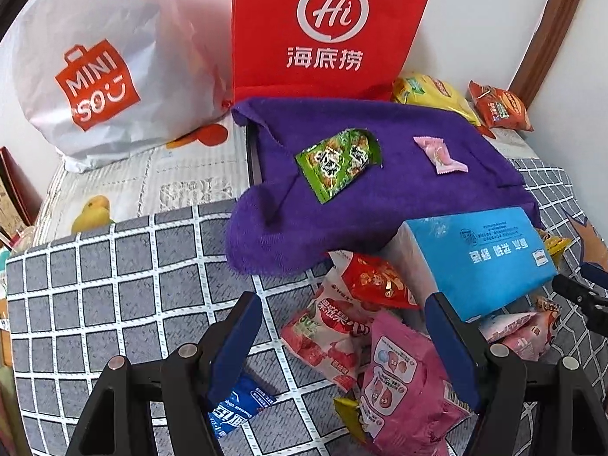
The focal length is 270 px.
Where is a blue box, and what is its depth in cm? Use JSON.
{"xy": [488, 258], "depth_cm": 18.7}
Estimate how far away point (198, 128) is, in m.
0.300
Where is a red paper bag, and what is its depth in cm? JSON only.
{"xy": [329, 1], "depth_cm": 22.4}
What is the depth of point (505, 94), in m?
0.513
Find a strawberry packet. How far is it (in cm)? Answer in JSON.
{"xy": [371, 278], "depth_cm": 17.1}
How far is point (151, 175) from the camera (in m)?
0.240
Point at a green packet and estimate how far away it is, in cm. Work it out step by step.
Pixel: (334, 161)
Endpoints: (307, 180), (376, 139)
Size in the image = √((376 − 307)² + (180 − 139)²) = 80 px
True size ≈ 8.3 cm
Distance = focal length × true size / size in the image = 270 × 8.3 / 80 = 28.0 cm
